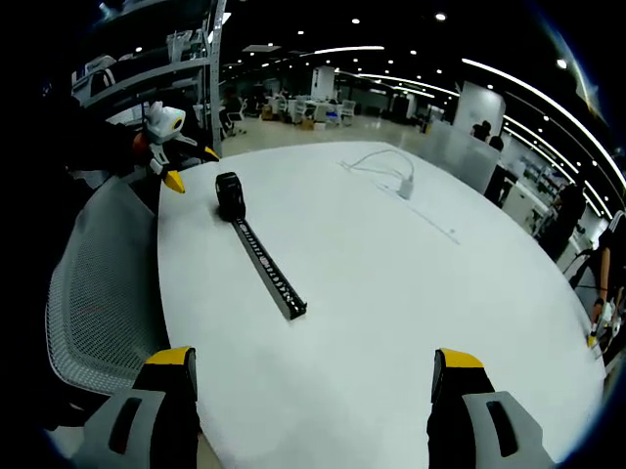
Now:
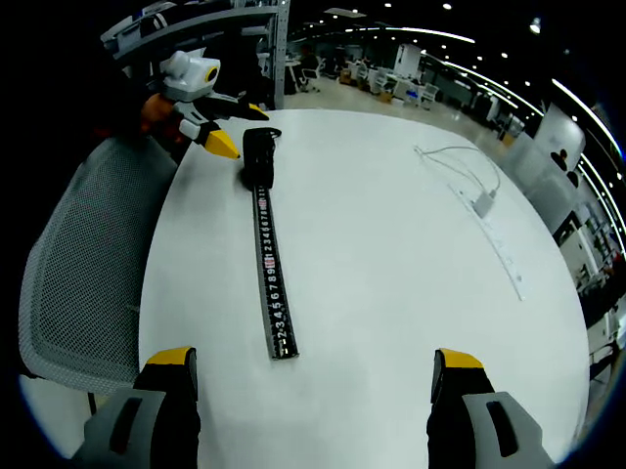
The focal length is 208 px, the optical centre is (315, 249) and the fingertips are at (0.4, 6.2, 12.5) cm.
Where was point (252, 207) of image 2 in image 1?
[236, 234]
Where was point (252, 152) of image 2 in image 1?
[226, 193]
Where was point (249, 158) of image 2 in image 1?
[223, 198]
